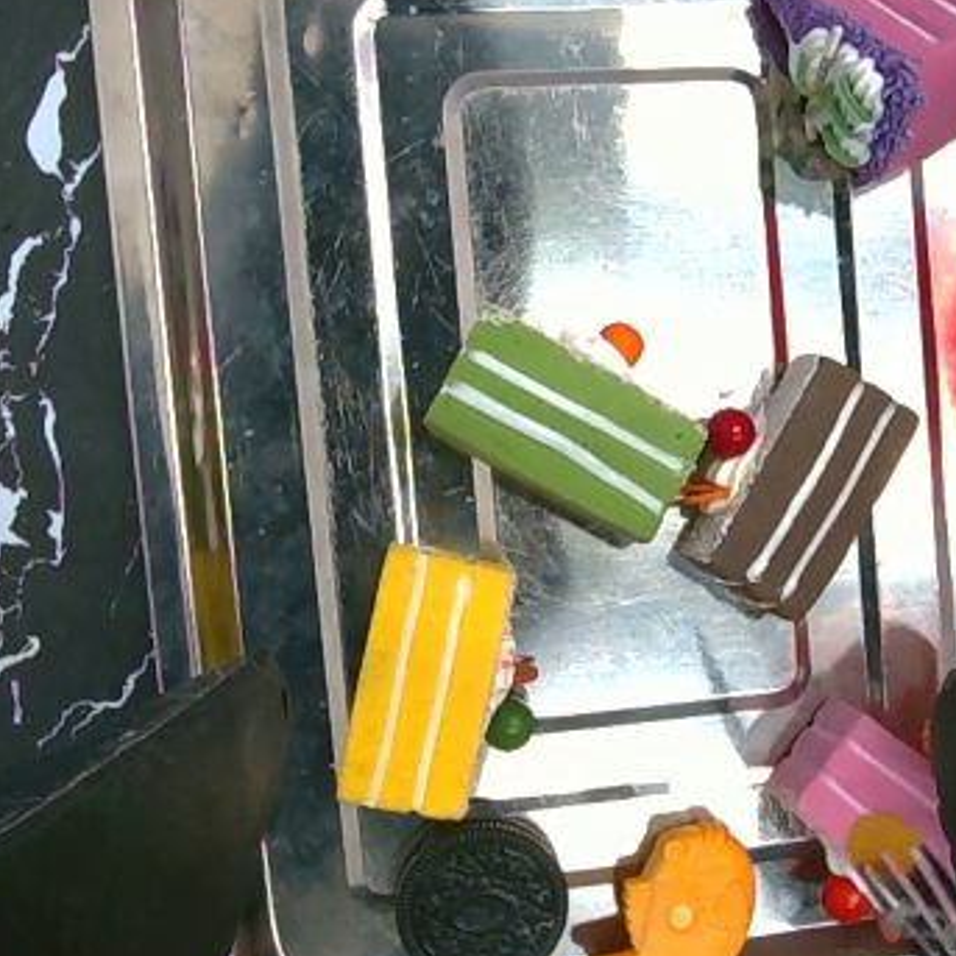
To keep a napkin apart from the pink block sweet seen at column 893, row 45, which side of the photo, left or right, should it be placed on?
left
Moving the pink block sweet seen at column 893, row 45 the greatest distance sideways to touch a side border, which border, left or right, would it touch?
left
Suppose a haze effect is added that grows stronger toward the top of the picture; which of the pink block sweet seen at column 893, row 45 or the yellow sweet seen at column 441, row 622 looks hazier?
the pink block sweet
